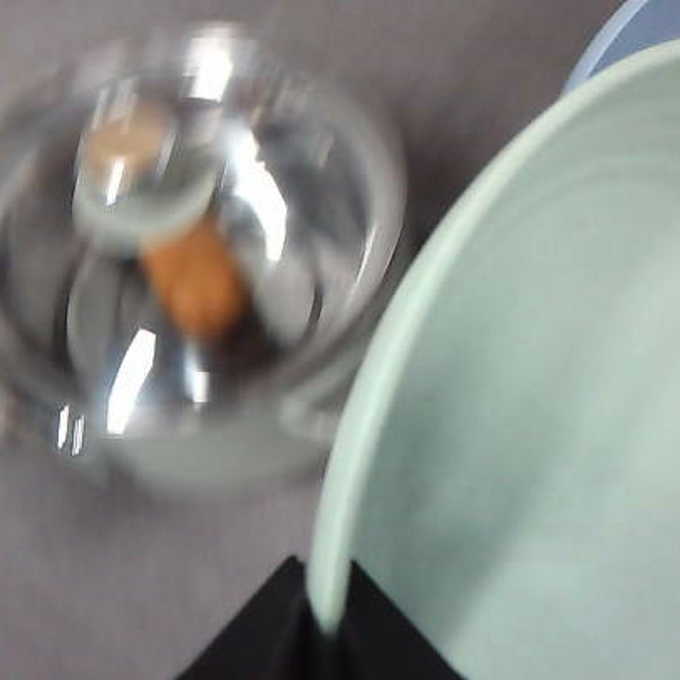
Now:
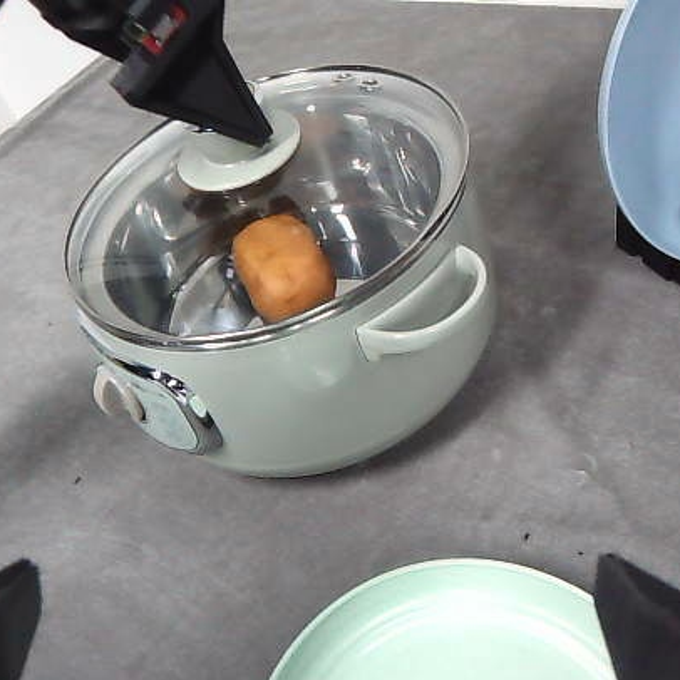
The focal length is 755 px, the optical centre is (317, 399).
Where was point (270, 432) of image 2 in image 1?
[184, 480]
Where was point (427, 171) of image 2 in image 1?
[356, 196]
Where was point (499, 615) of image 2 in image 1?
hidden
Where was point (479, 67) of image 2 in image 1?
out of view
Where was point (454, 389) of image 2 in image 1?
hidden
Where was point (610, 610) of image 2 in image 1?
on the gripper
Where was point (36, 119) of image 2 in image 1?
out of view
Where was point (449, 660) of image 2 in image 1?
out of view
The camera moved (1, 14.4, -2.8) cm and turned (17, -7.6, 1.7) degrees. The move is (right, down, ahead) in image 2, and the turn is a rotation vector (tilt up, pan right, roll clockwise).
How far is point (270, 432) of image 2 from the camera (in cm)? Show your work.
Match in image 1: (184, 480)
Lens distortion: small
With the camera's turn undone = (184, 480) rotated by (-17, 7.6, -1.7) degrees = (286, 721)
Parallax in y = 721 − 432 = 289 px
Pixels from centre = 721 − 399 = 322 px
Depth = (focal length × move down − pixels from centre × move ahead) ÷ parallax = (755 × 14.4 − 322 × (-2.8)) ÷ 289 = (10872 − (-901.6)) ÷ 289 = 11773.6 ÷ 289 = 40.7 cm
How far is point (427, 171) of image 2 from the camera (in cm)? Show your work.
Match in image 1: (356, 196)
Lens distortion: small
With the camera's turn undone = (356, 196) rotated by (-17, 7.6, -1.7) degrees = (453, 421)
Parallax in y = 421 − 171 = 250 px
Pixels from centre = 421 − 399 = 22 px
Depth = (focal length × move down − pixels from centre × move ahead) ÷ parallax = (755 × 14.4 − 22 × (-2.8)) ÷ 250 = (10872 − (-61.6)) ÷ 250 = 10933.6 ÷ 250 = 43.7 cm
